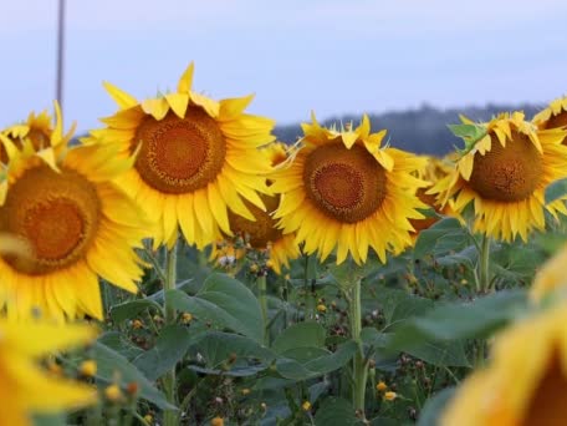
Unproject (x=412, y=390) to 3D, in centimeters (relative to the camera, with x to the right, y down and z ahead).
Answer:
(40, 55, 321)

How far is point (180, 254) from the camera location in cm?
584

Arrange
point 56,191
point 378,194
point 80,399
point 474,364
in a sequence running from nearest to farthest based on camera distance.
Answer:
point 80,399 → point 56,191 → point 474,364 → point 378,194

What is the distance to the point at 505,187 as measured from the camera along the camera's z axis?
11.4 ft

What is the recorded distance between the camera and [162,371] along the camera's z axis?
2.38 metres

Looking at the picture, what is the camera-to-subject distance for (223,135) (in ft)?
9.74

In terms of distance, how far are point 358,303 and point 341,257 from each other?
0.57ft

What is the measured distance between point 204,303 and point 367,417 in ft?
3.01

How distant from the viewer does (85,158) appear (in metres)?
1.94

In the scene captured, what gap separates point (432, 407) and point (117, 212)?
40.9 inches

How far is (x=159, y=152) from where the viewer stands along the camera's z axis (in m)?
2.87

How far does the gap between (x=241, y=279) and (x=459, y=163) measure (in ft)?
6.00

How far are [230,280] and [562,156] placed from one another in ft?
4.90

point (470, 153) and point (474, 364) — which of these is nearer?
point (474, 364)

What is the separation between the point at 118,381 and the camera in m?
1.56

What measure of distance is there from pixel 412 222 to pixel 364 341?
1.31 meters

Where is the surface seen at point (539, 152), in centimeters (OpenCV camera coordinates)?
(89, -21, 355)

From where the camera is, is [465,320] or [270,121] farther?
[270,121]

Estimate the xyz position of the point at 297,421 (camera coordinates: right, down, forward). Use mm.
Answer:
(43, 622, 3080)

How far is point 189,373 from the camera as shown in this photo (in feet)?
10.8

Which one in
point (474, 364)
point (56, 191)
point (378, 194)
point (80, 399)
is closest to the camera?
point (80, 399)

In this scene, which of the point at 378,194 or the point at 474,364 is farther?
the point at 378,194

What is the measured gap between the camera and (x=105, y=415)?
2878mm
